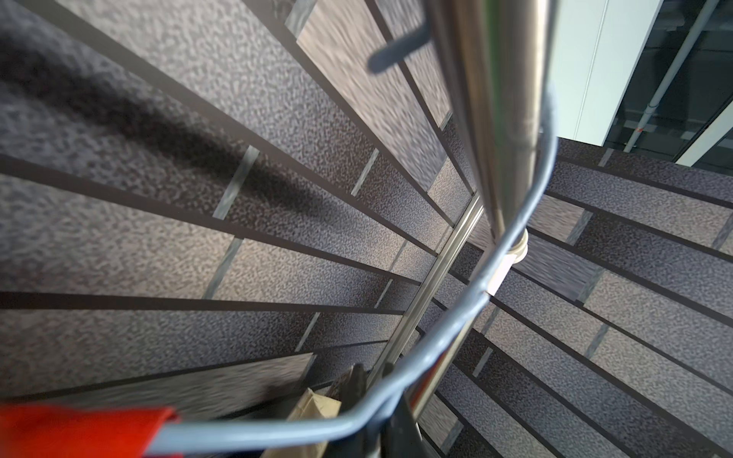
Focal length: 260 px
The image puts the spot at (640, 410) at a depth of 44.7 centimeters.
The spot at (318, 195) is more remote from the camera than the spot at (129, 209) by 12.7 centimeters.
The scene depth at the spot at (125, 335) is 22.8 centimeters.
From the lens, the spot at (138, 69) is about 16.5 centimeters away.
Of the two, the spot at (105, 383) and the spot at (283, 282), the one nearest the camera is the spot at (105, 383).
